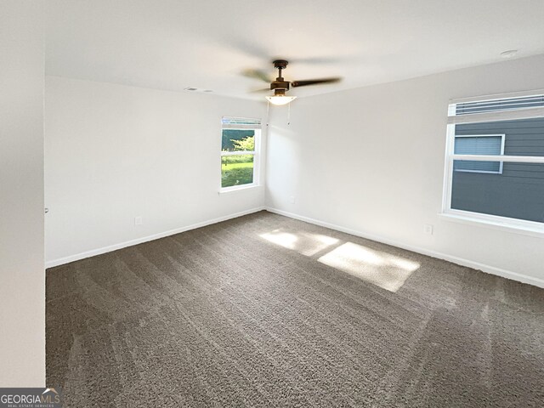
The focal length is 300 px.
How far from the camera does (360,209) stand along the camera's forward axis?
4.79 m

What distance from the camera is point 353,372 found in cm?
200

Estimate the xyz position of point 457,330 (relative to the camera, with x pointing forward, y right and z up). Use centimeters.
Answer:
(249, 152, -103)

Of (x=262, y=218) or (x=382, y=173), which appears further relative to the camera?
(x=262, y=218)

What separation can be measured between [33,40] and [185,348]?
204 cm

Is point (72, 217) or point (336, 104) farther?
point (336, 104)

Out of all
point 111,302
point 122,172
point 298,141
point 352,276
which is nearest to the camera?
point 111,302

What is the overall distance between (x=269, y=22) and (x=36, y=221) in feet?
6.24

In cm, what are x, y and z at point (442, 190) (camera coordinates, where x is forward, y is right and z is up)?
(385, 215, 17)

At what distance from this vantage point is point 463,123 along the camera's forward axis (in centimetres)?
358

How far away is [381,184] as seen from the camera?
14.7 ft

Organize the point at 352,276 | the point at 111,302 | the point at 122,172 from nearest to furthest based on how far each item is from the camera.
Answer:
the point at 111,302 → the point at 352,276 → the point at 122,172

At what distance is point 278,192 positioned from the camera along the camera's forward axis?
608 cm

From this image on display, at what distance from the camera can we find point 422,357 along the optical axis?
85.0 inches

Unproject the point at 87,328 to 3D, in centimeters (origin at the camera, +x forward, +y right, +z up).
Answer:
(242, -146, -99)

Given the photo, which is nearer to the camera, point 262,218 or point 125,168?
point 125,168

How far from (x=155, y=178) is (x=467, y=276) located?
4.25 metres

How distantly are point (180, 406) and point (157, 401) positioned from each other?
0.14 meters

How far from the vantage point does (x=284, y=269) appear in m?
3.64

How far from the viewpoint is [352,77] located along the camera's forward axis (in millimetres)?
3805

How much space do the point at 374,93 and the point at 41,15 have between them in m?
4.25

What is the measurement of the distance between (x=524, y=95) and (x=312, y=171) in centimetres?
299

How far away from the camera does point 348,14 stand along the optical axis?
1.96 meters
